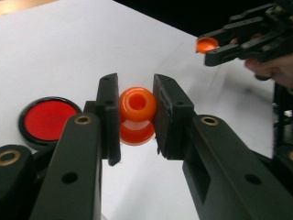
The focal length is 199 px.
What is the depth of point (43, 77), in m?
0.273
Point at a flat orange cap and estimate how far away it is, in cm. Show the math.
Pixel: (206, 44)
Opposite edges: (196, 45), (218, 45)
Size in pixels = 218 - 196 = 22 px
True size: about 2.8 cm
Distance = focal length * true size / size in pixels = 199 * 2.8 / 22 = 25.3 cm
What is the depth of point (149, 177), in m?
0.202
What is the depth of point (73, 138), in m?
0.066
